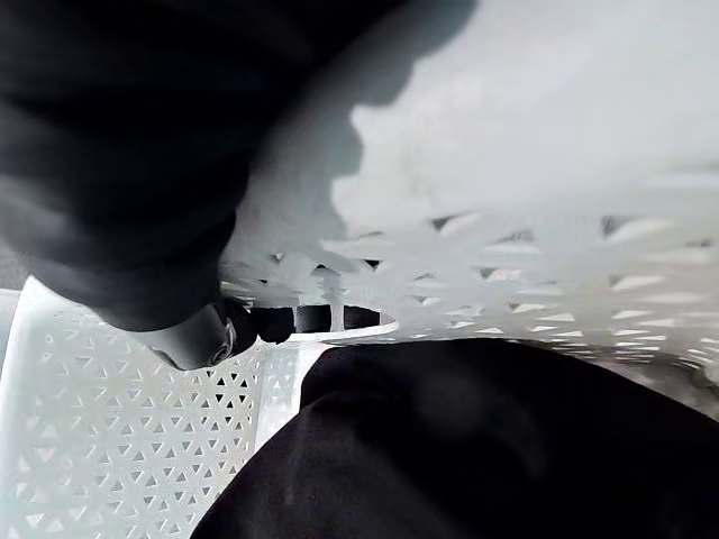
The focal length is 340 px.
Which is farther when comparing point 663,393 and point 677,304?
point 663,393

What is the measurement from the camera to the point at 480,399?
13.7cm

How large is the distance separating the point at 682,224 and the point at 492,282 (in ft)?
0.117

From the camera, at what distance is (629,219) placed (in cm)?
5.7

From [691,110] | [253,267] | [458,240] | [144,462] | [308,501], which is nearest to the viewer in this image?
[691,110]

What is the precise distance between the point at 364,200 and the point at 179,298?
4.2cm

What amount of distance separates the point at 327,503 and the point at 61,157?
4.56 inches

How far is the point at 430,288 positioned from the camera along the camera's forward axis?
0.092 meters

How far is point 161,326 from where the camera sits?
0.075 metres

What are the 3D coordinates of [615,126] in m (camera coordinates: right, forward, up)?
(0.032, 0.041, 0.019)

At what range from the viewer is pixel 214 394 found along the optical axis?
237mm

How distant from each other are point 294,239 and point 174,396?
0.184 metres

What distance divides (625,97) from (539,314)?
0.252 feet

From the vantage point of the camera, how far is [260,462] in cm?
13.7

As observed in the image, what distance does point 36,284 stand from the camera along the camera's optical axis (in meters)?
0.159

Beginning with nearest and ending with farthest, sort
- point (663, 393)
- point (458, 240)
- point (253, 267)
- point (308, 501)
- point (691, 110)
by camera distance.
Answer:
point (691, 110), point (458, 240), point (253, 267), point (308, 501), point (663, 393)

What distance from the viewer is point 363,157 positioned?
0.052 meters

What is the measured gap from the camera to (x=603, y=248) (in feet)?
0.216

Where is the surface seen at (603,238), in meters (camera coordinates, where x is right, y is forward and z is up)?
(0.046, 0.063, 0.008)

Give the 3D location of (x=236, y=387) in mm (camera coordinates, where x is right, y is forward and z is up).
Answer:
(-83, 253, -79)

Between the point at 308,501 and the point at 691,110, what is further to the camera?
the point at 308,501

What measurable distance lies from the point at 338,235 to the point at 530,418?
0.113 meters

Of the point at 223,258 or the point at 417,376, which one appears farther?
the point at 417,376
